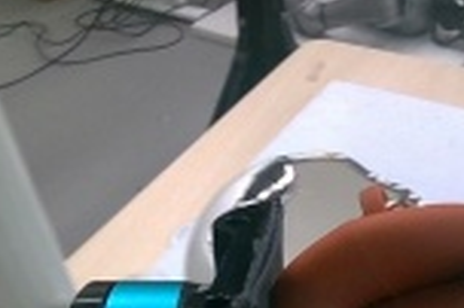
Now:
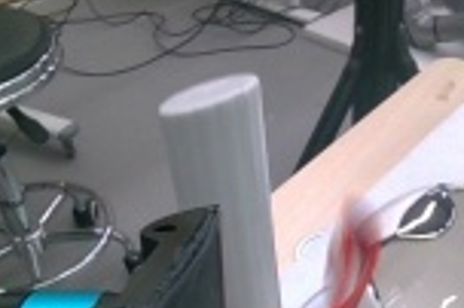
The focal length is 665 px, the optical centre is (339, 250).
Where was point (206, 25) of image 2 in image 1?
[90, 31]
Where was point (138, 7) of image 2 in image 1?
[17, 18]
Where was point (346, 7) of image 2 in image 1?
[231, 1]
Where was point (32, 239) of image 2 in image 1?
out of view
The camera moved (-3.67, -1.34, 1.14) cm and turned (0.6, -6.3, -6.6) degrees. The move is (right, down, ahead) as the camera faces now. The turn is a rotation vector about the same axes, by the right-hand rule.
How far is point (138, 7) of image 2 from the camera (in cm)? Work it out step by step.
Match in image 1: (17, 18)
Lens distortion: small
Without the rotation = (17, 18) rotated by (-0.6, 6.3, 6.6) degrees = (130, 6)
Disparity in x = 130 - 138 = -8 px, too small to triangulate
Depth by eye ~ 228.6 cm
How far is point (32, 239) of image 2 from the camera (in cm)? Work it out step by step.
Match in image 1: out of view, so can't triangulate
Depth by eye ~ 119.6 cm
